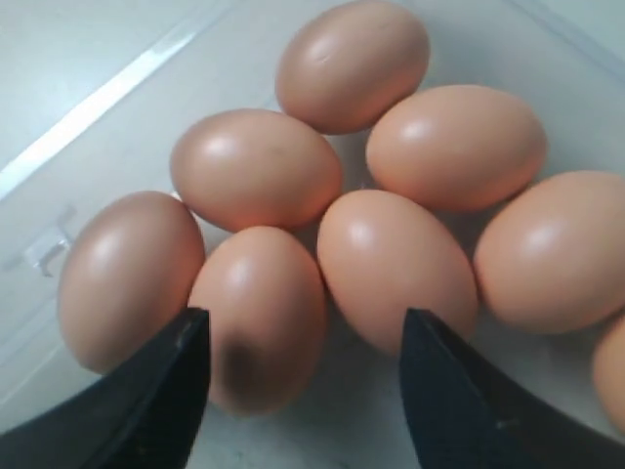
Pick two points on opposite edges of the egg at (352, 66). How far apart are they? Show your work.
Real span ≈ 4.0 cm
Endpoints: (314, 19), (387, 109)
Span in pixels = √((387 - 314)² + (109 - 19)²) = 116 px
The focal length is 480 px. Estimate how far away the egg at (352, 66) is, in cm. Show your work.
Depth = focal length · real span / span in pixels = 480 · 4.0 / 116 = 16.6 cm
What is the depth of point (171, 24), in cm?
23.5
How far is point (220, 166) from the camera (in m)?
0.151
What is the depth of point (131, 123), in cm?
22.1
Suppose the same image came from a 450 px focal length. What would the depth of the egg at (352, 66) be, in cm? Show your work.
Depth = focal length · real span / span in pixels = 450 · 4.0 / 116 = 15.5 cm
